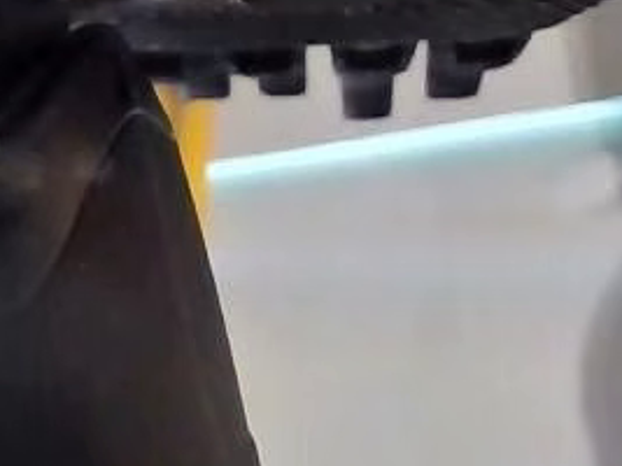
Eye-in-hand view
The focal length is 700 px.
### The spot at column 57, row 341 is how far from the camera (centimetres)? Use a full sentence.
The camera sees the spot at column 57, row 341 at a depth of 6.3 centimetres.

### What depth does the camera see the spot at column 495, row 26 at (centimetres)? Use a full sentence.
The spot at column 495, row 26 lies at roughly 7.9 centimetres from the camera.

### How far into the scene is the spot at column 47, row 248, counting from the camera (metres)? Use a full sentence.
The camera sees the spot at column 47, row 248 at a depth of 0.061 metres.

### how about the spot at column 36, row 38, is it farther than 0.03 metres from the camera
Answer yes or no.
yes

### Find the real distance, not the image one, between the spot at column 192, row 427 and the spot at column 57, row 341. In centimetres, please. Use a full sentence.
The Euclidean distance from the spot at column 192, row 427 to the spot at column 57, row 341 measures 2.1 centimetres.

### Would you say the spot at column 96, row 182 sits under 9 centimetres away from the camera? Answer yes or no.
yes

